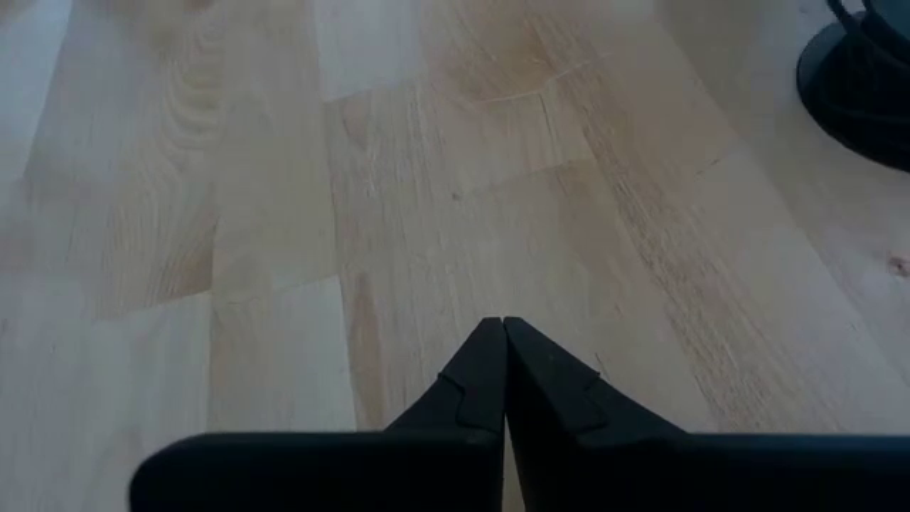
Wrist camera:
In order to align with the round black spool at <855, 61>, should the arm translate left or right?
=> Should be right.
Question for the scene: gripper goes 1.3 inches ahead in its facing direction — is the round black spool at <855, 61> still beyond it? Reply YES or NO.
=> YES
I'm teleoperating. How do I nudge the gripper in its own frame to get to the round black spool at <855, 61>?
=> Go 4.0 inches right, 2.5 inches up and 1.8 inches forward.
